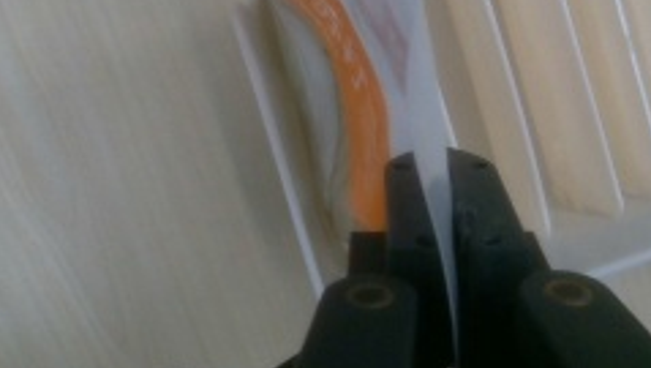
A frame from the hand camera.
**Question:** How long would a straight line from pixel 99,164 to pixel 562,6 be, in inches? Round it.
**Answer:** 8 inches or so.

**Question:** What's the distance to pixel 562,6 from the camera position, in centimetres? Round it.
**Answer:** 22 centimetres.

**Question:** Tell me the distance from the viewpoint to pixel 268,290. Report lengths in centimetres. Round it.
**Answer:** Estimated at 29 centimetres.

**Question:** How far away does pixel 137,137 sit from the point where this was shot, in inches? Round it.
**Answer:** Estimated at 11 inches.

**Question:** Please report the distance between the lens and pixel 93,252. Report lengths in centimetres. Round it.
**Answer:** 28 centimetres.

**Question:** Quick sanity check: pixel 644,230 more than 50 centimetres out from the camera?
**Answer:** no

